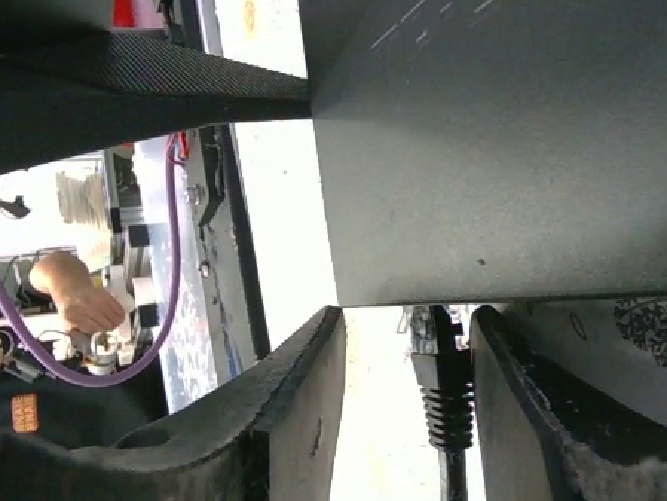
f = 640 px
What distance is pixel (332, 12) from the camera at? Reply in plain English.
The distance from the camera to pixel (332, 12) comes out to 15.1 cm.
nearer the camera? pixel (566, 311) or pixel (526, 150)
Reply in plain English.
Of pixel (566, 311) and pixel (526, 150), the one in front from the camera's view is pixel (526, 150).
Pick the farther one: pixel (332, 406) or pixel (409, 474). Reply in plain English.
Between pixel (332, 406) and pixel (409, 474), the object deeper in the scene is pixel (409, 474).
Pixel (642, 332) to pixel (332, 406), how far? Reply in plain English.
The distance of pixel (642, 332) from pixel (332, 406) is about 5.7 cm.
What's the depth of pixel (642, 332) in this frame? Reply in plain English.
The distance from the camera to pixel (642, 332) comes out to 10.5 cm.
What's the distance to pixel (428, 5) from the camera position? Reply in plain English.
The distance from the camera to pixel (428, 5) comes out to 10.9 cm.
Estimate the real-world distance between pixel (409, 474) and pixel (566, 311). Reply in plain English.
distance from pixel (409, 474) to pixel (566, 311) is roughly 10.1 cm
